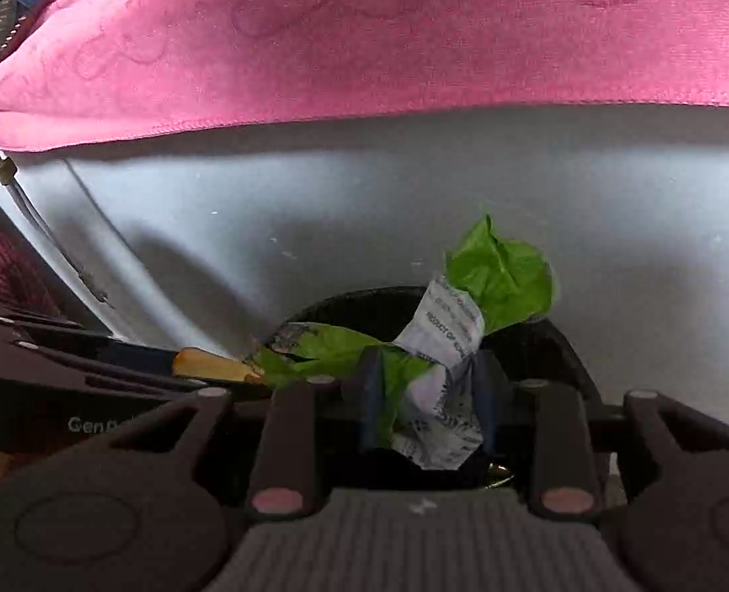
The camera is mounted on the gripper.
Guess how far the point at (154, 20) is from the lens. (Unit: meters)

0.202 m

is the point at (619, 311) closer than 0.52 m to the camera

yep

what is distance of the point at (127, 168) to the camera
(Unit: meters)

0.404 m

